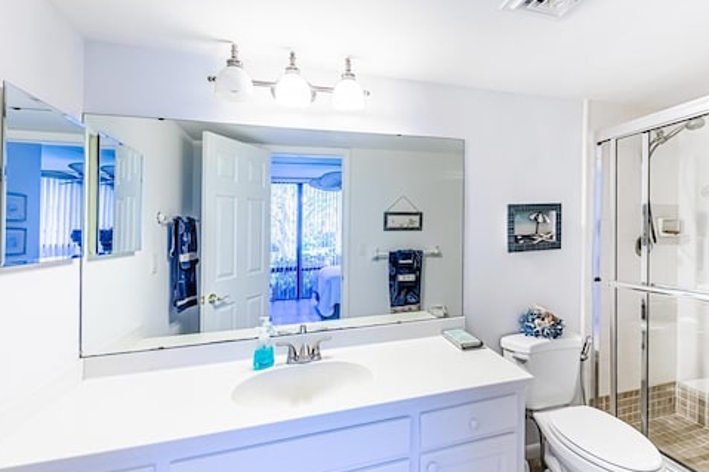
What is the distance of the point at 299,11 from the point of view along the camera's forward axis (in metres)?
1.30

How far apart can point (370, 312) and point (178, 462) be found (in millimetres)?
966

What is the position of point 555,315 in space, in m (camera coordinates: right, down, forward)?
(1.14, 0.45, 2.07)

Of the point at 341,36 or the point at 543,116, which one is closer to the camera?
the point at 341,36

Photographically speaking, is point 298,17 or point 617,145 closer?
point 298,17

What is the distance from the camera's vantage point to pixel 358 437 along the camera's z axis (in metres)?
1.26

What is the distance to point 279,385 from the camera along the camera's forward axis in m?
1.58

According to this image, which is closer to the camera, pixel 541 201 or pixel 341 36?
pixel 341 36

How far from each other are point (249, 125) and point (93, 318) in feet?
3.14

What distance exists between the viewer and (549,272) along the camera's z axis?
2078mm

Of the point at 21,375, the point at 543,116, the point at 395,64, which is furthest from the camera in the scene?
the point at 543,116

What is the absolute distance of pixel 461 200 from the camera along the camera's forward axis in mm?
1938

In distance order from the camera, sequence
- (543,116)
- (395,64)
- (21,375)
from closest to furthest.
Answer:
(21,375)
(395,64)
(543,116)

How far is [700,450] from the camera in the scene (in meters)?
1.94

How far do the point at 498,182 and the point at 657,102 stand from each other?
113 centimetres

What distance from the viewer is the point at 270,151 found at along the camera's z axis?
5.80 feet

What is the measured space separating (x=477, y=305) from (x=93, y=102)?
1887mm

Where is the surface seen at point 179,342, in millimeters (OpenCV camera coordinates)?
(-693, 430, 1672)

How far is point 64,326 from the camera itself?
4.81 ft

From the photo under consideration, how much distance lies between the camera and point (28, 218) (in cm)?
123

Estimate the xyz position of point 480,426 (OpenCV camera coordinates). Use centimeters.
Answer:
(46, 68, 137)

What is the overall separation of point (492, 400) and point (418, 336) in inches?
21.9

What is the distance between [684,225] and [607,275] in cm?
54
